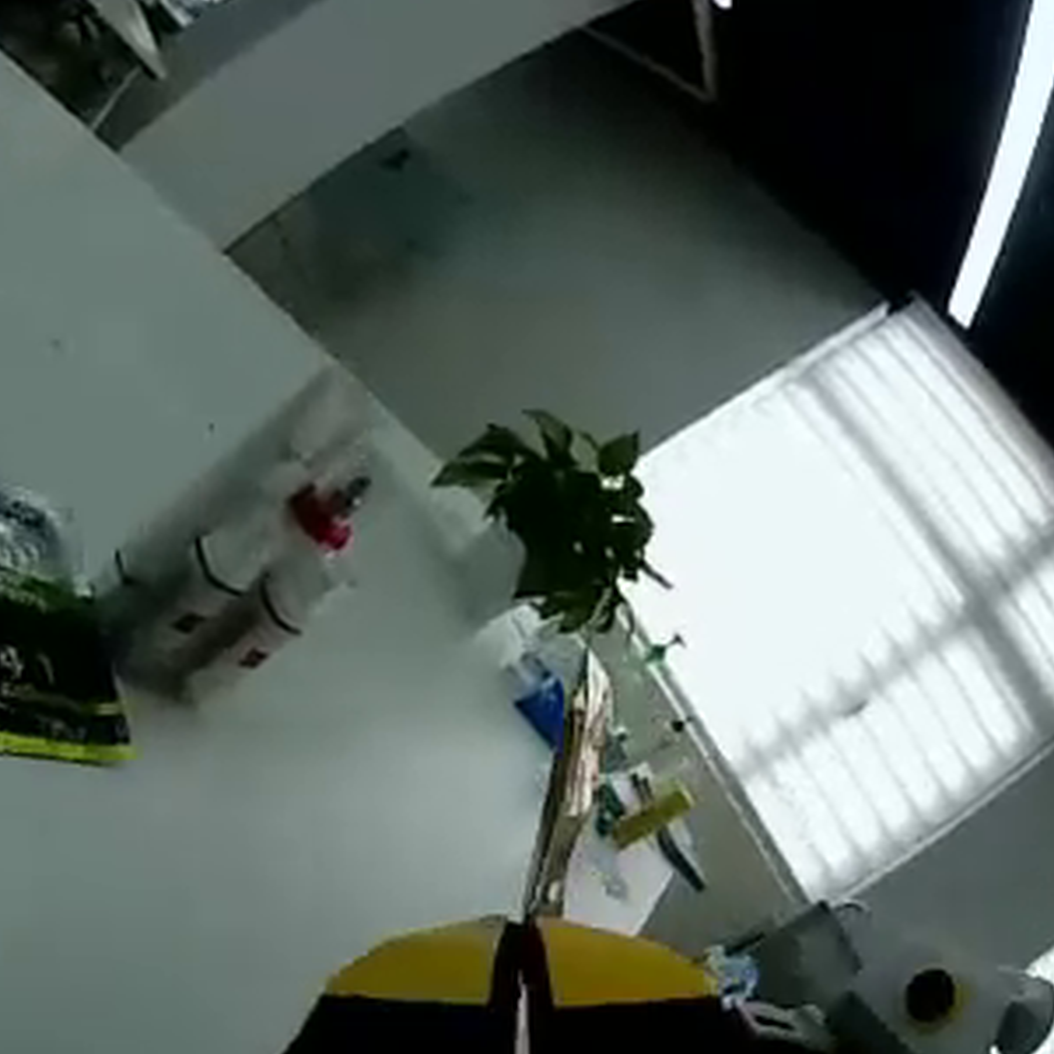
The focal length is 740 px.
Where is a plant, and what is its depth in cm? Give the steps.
Position in the image: (569, 498)
Edge pixels: (518, 432), (622, 582)
Span in pixels = sqrt((622 - 518)^2 + (582 - 432)^2) = 183 px
True span: about 30.5 cm
Distance = focal length * true span / span in pixels = 740 * 30.5 / 183 = 123.3 cm
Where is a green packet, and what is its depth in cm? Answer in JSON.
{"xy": [8, 649], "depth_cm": 26.7}
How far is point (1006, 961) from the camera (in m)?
1.961
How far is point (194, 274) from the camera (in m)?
0.843
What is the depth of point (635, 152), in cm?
294.1
